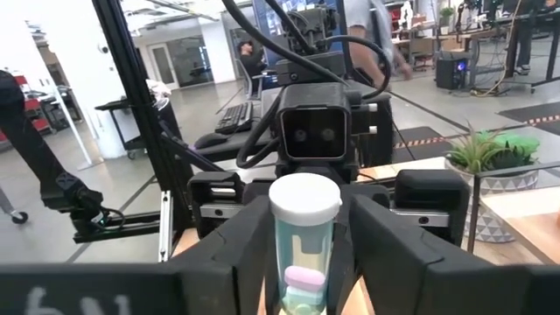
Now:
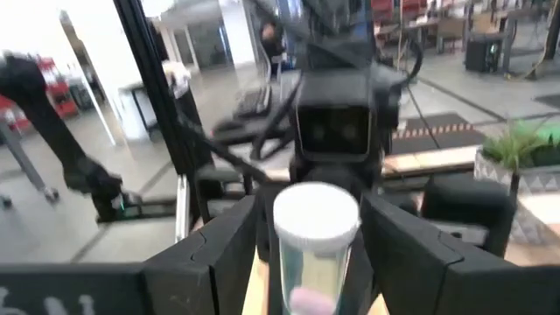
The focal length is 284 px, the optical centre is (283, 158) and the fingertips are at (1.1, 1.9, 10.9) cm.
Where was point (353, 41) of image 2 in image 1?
[330, 56]
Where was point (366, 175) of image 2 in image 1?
[344, 173]
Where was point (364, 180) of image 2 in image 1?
[343, 177]
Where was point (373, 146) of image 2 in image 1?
[349, 146]
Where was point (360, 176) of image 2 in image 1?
[339, 173]
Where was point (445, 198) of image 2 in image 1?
[411, 185]
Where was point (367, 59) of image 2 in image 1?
[342, 70]
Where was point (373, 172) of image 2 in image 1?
[350, 171]
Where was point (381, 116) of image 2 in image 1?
[355, 120]
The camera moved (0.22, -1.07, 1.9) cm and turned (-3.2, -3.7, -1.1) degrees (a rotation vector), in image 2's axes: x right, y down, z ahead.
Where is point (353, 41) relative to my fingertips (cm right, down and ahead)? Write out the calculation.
Match in image 1: (330, 56)
Lens distortion: small
Without the rotation = (330, 56) rotated by (3.2, 3.7, 1.1) degrees = (353, 37)
Disparity in y = 37 - 41 = -4 px, too small to triangulate
Depth by eye ≈ 21.3 cm
Right of the camera = (x - centre x) * depth / focal length = (353 - 283) * 21.3 / 284 = 5.2 cm
Down from the camera = (y - centre y) * depth / focal length = (41 - 158) * 21.3 / 284 = -8.8 cm
Offset = (right, down, depth) - fingertips = (5.2, -8.8, 21.3) - (1.1, 1.9, 10.9) = (4.1, -10.7, 10.4) cm
Would closing now pinch that exact spot? no
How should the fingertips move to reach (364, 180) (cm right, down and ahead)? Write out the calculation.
Match in image 1: (343, 177)
Lens distortion: small
Without the rotation = (343, 177) rotated by (3.2, 3.7, 1.1) degrees = (362, 163)
Disparity in y = 163 - 180 = -17 px
Pixels from centre = 163 - 158 = 5 px
Depth = (focal length * move down - pixels from centre * move ahead) / disparity = (284 * (-1.07) - 5 * 1.9) / (-17) = (-303.88 - 9.5) / (-17) = -313.38 / (-17) = 18.4 cm
Right of the camera = (x - centre x) * depth / focal length = (364 - 283) * 18.4 / 284 = 5.2 cm
Down from the camera = (y - centre y) * depth / focal length = (180 - 158) * 18.4 / 284 = 1.4 cm
Offset = (right, down, depth) - fingertips = (5.2, 1.4, 18.4) - (1.1, 1.9, 10.9) = (4.1, -0.5, 7.5) cm
Would closing now pinch that exact spot? no
